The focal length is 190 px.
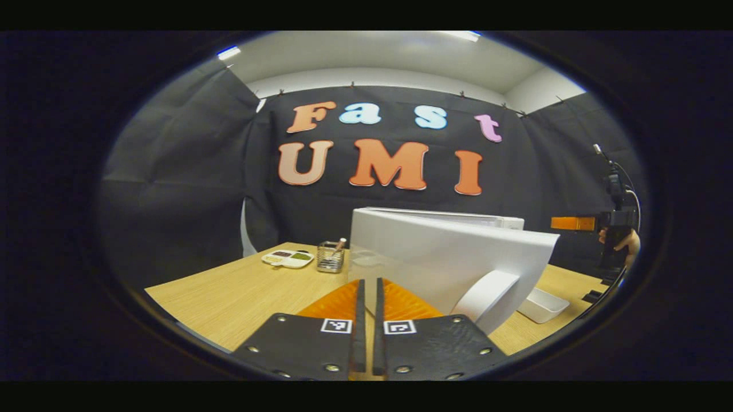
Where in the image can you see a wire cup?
(330, 257)

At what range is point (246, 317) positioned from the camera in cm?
22.1

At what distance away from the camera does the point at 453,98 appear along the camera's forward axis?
32.31 inches

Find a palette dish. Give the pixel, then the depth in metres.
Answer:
(287,259), 0.574 metres

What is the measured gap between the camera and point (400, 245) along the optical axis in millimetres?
247

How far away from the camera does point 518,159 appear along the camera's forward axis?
0.748 meters

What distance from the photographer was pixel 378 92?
882 mm

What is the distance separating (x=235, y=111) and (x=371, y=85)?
2.935 ft

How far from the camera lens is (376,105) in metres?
0.879

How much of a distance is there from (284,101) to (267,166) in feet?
1.737

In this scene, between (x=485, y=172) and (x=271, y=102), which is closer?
(x=485, y=172)

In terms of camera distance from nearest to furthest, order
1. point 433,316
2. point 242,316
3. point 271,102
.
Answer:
point 433,316 → point 242,316 → point 271,102

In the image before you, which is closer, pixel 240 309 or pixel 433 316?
pixel 433 316

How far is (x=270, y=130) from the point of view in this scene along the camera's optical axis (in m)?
0.971

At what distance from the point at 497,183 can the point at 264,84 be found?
6.190 feet

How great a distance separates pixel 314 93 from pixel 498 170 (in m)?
1.215

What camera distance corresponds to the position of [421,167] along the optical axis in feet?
2.714

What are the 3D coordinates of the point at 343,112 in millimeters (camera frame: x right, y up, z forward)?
(-130, 622, 898)

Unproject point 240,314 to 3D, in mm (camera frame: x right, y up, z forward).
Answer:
(-234, -222, 224)
